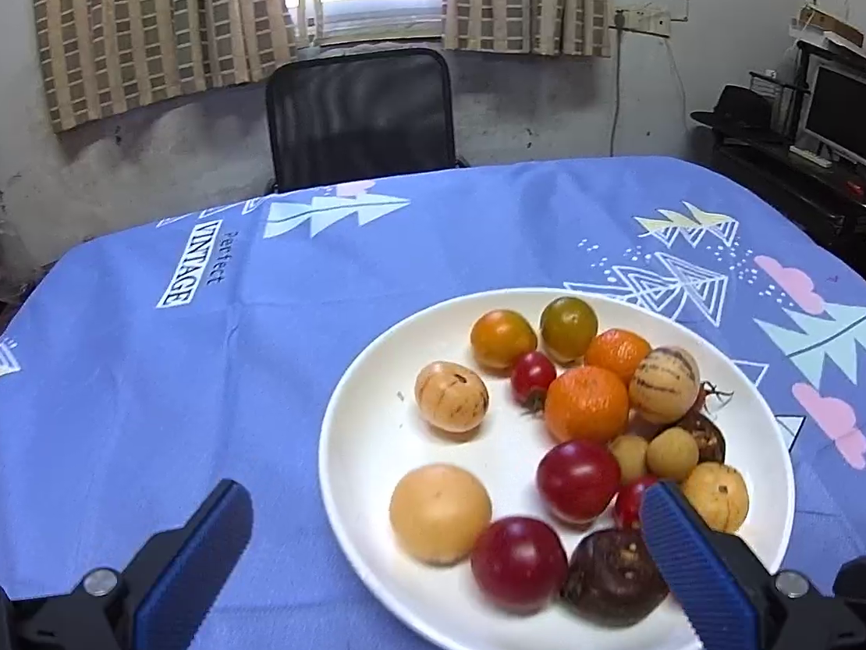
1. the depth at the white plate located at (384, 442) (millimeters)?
259
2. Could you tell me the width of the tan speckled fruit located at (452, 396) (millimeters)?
40
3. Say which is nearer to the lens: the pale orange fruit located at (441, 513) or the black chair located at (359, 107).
pale orange fruit
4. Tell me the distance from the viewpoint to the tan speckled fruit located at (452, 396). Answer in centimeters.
25.1
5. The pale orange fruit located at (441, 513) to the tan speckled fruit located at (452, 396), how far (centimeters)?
7.2
